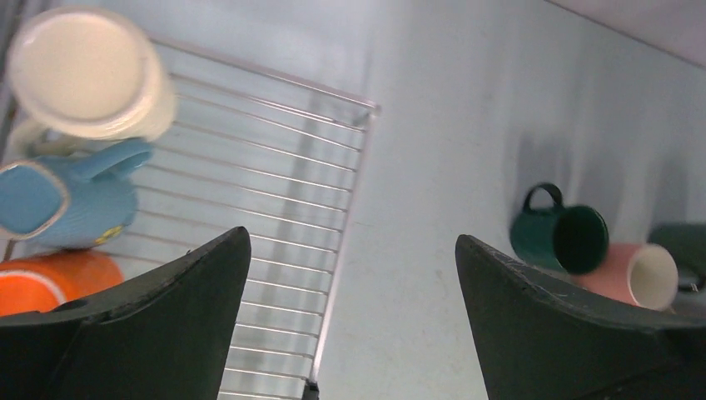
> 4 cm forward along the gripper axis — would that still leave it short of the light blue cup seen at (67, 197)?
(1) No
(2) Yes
(2) Yes
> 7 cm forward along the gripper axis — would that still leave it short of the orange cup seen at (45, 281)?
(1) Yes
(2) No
(2) No
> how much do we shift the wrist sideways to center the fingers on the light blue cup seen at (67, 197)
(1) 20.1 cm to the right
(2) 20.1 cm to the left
(2) 20.1 cm to the left
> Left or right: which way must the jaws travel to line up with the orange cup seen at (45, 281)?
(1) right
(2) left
(2) left
